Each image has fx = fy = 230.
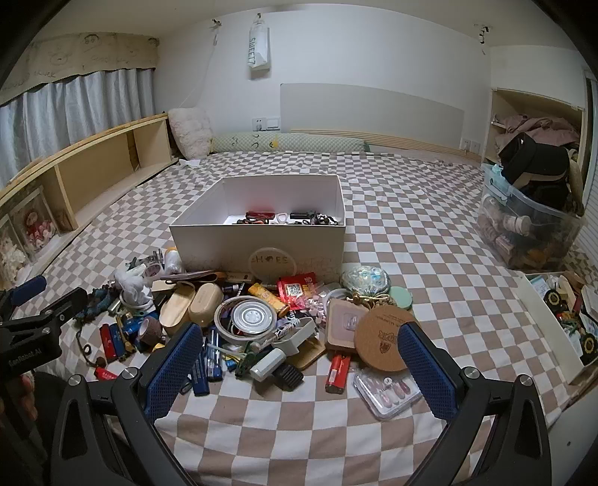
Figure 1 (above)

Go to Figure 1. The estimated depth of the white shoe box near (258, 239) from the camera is 360 mm.
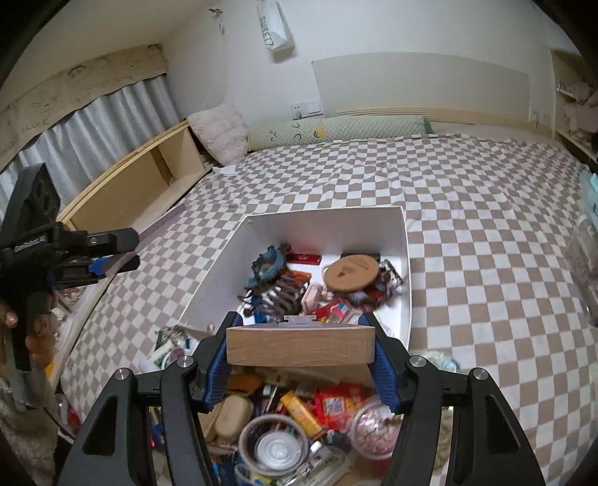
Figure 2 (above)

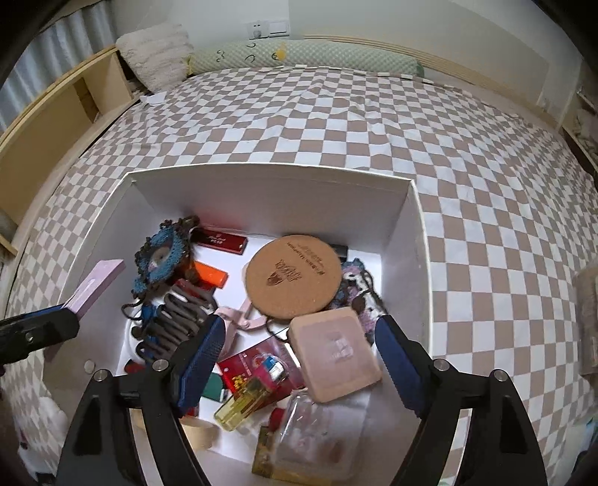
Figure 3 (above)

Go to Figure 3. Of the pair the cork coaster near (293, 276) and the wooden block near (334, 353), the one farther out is the cork coaster.
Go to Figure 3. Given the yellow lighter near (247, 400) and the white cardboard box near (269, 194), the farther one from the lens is the white cardboard box.
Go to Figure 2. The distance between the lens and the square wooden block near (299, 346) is 92 mm.
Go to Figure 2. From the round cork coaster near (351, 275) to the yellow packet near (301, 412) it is 233 mm.
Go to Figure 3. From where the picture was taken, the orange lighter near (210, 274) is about 249 mm away.
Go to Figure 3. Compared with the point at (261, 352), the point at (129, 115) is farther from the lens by 323 mm.
